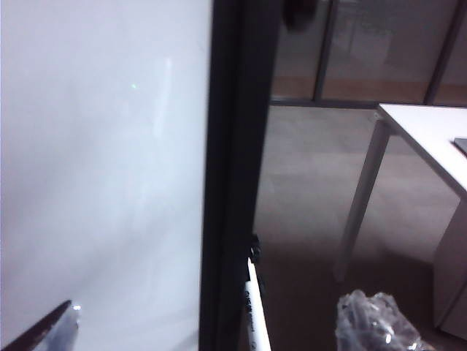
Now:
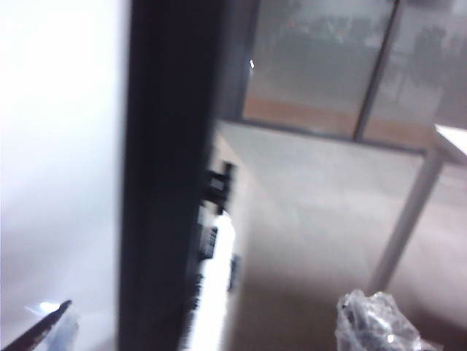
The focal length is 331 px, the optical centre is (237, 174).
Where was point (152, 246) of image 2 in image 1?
[223, 286]
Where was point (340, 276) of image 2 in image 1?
[316, 234]
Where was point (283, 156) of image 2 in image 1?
hidden
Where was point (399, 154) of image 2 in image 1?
[356, 110]
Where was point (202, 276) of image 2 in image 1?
[248, 292]
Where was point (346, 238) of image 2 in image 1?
[317, 199]
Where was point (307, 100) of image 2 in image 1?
hidden
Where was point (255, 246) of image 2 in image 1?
hidden
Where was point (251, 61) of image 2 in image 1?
hidden
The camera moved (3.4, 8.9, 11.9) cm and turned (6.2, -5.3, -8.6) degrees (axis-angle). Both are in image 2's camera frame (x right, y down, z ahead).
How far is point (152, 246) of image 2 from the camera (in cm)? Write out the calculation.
Match in image 1: (223, 286)
Lens distortion: small
Without the rotation = (223, 286) rotated by (-6.2, 5.3, 8.6) degrees = (234, 326)
Shift in x = 234 - 152 = 82 px
Pixels from centre = 234 - 237 = -3 px
Depth = (focal length * move right - pixels from centre * move ahead) / shift = (331 * 3.4 - (-3) * 11.9) / 82 = (1125.4 - (-35.7)) / 82 = 1161.1 / 82 = 14.2 cm
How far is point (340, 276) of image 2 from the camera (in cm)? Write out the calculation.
Match in image 1: (316, 234)
Lens distortion: small
Without the rotation = (316, 234) rotated by (-6.2, 5.3, 8.6) degrees = (339, 288)
Shift in y = 288 - 276 = 12 px
Pixels from centre = 288 - 174 = 114 px
Depth = (focal length * move down - pixels from centre * move ahead) / shift = (331 * 8.9 - 114 * 11.9) / 12 = (2945.9 - 1356.6) / 12 = 1589.3 / 12 = 132.4 cm
